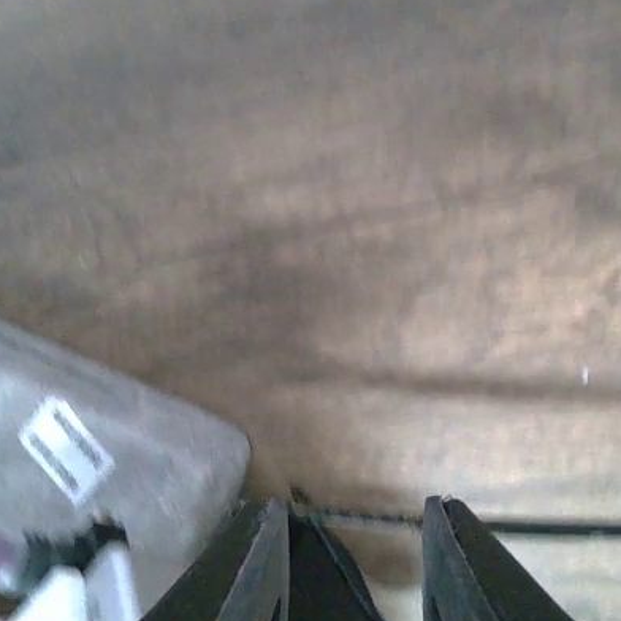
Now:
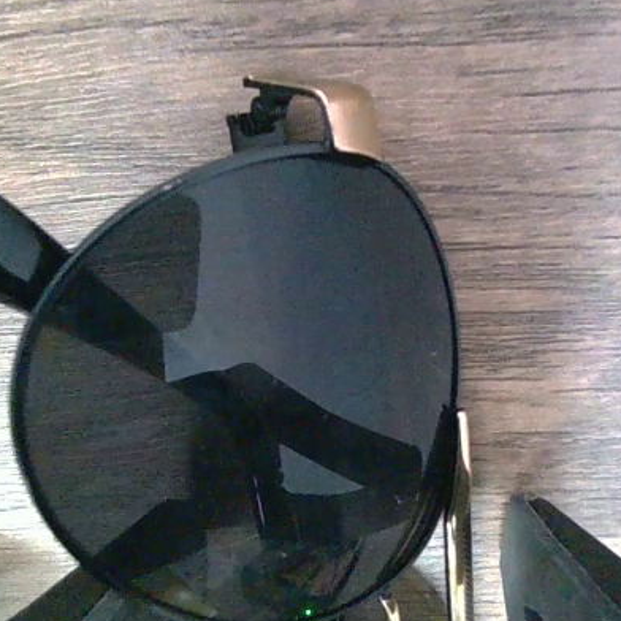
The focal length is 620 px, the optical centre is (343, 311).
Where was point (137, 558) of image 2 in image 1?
on the gripper
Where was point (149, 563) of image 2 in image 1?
on the gripper
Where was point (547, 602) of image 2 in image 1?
on the gripper
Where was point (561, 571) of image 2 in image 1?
on the gripper
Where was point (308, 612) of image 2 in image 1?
out of view
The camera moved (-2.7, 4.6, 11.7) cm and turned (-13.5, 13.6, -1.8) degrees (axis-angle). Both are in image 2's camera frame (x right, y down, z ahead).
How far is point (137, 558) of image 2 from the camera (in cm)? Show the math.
In image 1: it moves with the camera, so can't triangulate
Estimated depth ≈ 6.6 cm
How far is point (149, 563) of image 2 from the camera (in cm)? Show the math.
In image 1: it moves with the camera, so can't triangulate
Estimated depth ≈ 6.7 cm
